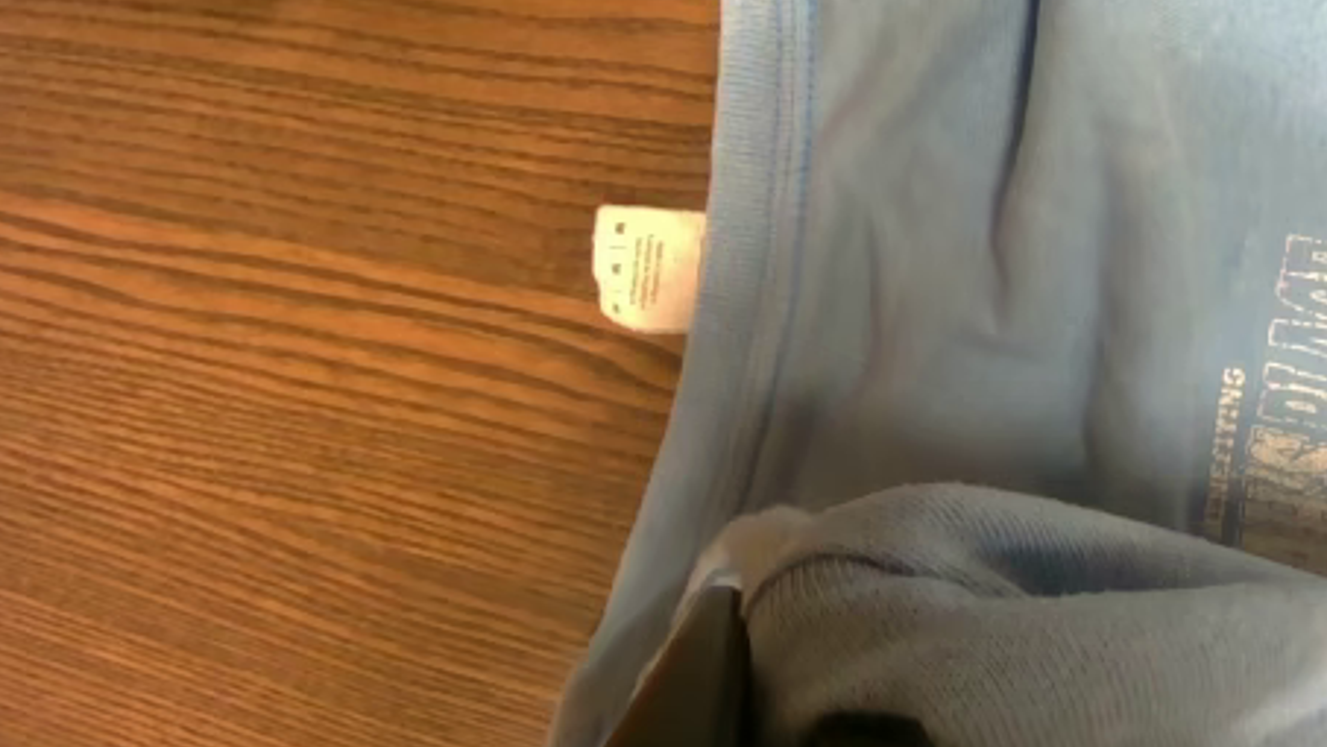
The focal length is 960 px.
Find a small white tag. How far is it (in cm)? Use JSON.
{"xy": [648, 238], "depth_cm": 20.6}
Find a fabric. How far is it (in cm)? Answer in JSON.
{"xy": [1208, 250], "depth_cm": 17.9}
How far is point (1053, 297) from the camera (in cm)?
18.4
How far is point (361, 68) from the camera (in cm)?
21.5
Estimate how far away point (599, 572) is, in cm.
22.1
